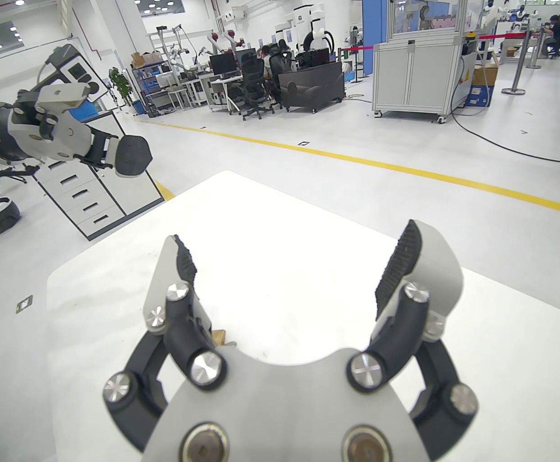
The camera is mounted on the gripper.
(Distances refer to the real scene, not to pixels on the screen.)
the spot at pixel (264, 341) to the spot at pixel (408, 200) dist:
166 centimeters
the spot at pixel (296, 159) / the spot at pixel (209, 19) distance:
727 centimeters
camera-to-spot at pixel (296, 159) distance:
259 centimeters
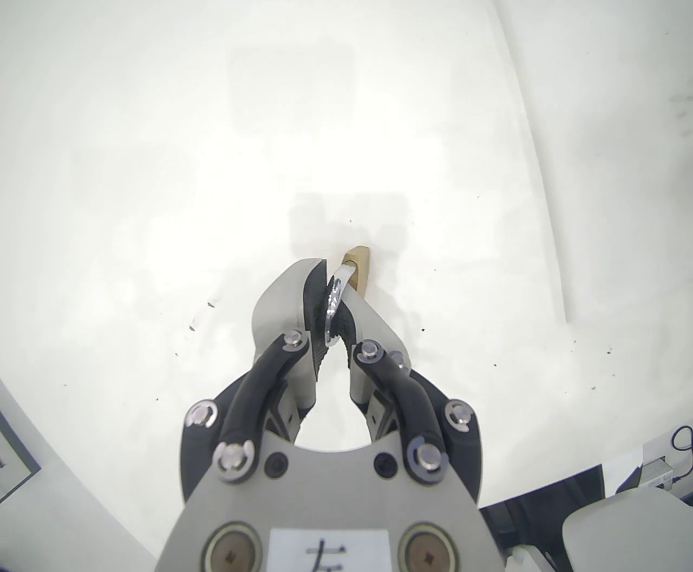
the spot at pixel (321, 424) to the spot at pixel (372, 20) dist:
26 centimeters
the spot at pixel (484, 278) / the spot at pixel (423, 292) distance:
4 centimeters
camera-to-spot at pixel (484, 278) distance:
16 centimeters
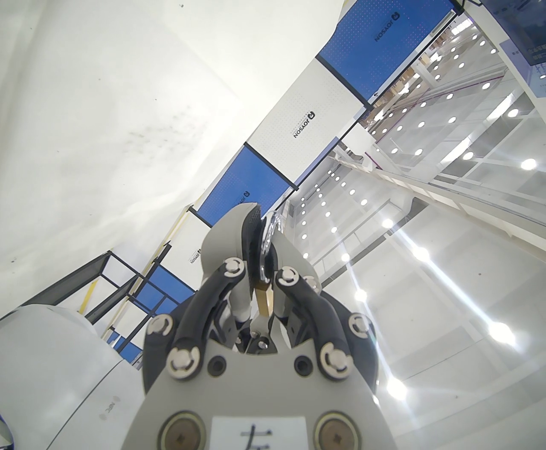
the spot at pixel (301, 100) to the spot at pixel (271, 167) dist:
103 centimeters
the spot at pixel (304, 177) / the spot at pixel (239, 188) distance:
113 centimeters
camera-to-spot at pixel (441, 375) distance:
536 centimeters
